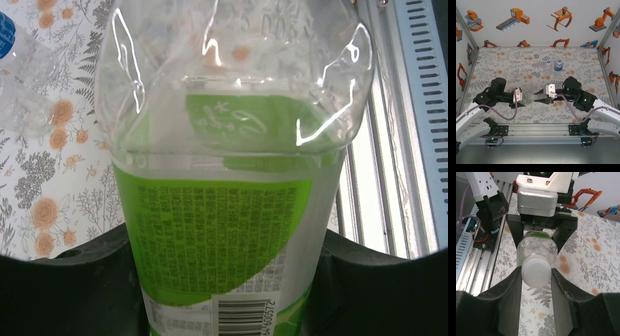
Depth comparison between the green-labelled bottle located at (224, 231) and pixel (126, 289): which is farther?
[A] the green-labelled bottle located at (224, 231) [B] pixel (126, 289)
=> [B] pixel (126, 289)
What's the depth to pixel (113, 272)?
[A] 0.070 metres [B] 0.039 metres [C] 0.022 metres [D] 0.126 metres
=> [A] 0.070 metres
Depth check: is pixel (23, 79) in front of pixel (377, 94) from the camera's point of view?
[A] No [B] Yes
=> [A] No
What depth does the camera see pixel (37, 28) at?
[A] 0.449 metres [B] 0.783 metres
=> [A] 0.449 metres
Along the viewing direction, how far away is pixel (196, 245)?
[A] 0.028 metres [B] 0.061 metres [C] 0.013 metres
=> [B] 0.061 metres
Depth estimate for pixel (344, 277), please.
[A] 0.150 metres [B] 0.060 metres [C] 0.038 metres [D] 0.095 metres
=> [B] 0.060 metres
